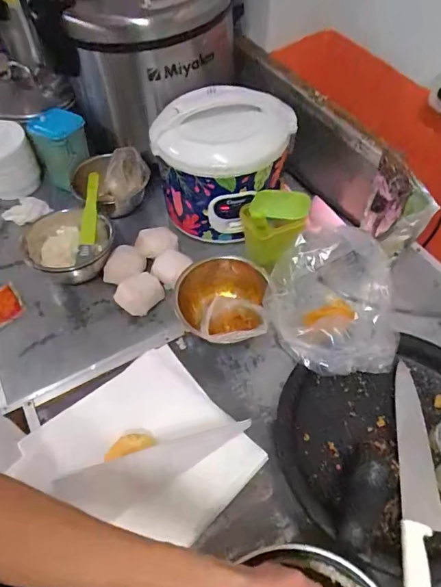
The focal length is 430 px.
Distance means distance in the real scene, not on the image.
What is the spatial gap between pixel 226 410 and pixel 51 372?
1.004ft

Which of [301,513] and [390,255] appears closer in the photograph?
[301,513]

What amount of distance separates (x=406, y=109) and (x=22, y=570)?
4.263ft

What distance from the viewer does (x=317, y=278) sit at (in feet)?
2.51

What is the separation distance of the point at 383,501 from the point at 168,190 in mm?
609

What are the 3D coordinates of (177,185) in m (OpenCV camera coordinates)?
(-0.078, -0.197, 0.777)

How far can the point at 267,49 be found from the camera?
103.7 cm

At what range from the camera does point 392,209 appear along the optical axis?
720 mm

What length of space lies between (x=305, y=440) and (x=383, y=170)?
0.47m

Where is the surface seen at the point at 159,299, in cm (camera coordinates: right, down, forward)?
(-11.4, 1.1, 79.1)

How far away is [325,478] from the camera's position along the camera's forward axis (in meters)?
0.59

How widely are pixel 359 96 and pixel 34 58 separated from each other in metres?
0.89

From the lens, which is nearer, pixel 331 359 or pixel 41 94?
pixel 331 359

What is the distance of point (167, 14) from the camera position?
2.533 ft

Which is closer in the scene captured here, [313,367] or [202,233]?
[313,367]

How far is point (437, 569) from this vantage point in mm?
524

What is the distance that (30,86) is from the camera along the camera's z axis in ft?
3.55

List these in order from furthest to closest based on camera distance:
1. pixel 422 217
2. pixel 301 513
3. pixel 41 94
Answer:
pixel 41 94 → pixel 422 217 → pixel 301 513

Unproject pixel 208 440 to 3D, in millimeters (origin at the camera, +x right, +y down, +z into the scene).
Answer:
(-17, 205, 593)

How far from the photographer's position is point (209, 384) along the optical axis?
2.306 feet

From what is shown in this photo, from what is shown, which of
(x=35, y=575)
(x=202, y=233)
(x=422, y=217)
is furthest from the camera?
(x=202, y=233)

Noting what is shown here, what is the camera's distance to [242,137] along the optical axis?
72.0 centimetres

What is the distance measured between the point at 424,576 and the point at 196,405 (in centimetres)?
36.0
